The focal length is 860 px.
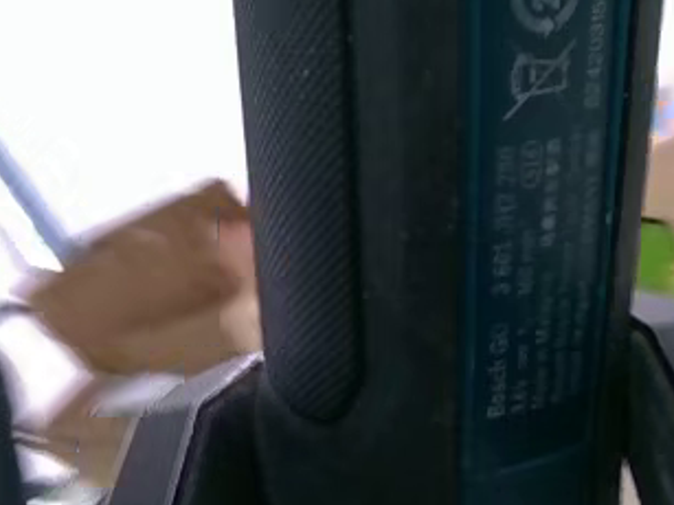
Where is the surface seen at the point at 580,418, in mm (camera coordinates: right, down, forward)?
(21, 14, 73)

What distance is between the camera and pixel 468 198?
0.062 metres

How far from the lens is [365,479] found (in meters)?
0.073

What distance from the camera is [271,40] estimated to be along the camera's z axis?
6.5 cm

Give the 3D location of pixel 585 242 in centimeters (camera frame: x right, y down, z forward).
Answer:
(1.9, -0.1, 6.6)

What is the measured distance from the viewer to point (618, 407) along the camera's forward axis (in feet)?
0.252

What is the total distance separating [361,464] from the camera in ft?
0.240

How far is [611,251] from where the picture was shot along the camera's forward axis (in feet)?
0.223

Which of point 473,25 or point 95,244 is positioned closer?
point 473,25

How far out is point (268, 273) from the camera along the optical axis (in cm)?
7.2

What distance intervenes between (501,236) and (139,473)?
3.7 centimetres

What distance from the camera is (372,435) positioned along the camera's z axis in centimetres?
7.1

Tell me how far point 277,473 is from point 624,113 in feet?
0.143

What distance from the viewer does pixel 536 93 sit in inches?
2.39

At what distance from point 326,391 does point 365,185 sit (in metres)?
0.019

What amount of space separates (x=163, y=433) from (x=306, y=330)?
0.74 inches

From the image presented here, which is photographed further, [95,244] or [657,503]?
[95,244]

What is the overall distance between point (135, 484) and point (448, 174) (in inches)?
1.47

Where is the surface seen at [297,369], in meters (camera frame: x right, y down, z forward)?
(-0.003, 0.010, 0.073)

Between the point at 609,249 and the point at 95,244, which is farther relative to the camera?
the point at 95,244
